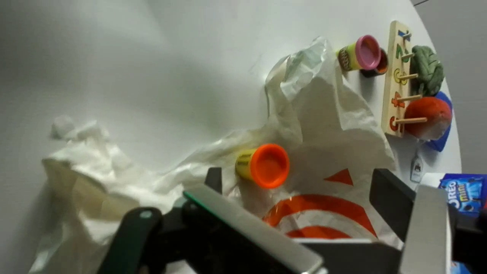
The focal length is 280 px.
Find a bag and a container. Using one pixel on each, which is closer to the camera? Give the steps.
Bag: at (334, 141), depth: about 37.1 cm
Container: at (263, 166), depth: about 32.0 cm
Compare the depths: 32.0 < 37.1
Closer to the camera: container
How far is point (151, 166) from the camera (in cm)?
30.7
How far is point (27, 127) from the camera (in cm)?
25.4
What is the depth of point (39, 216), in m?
0.26
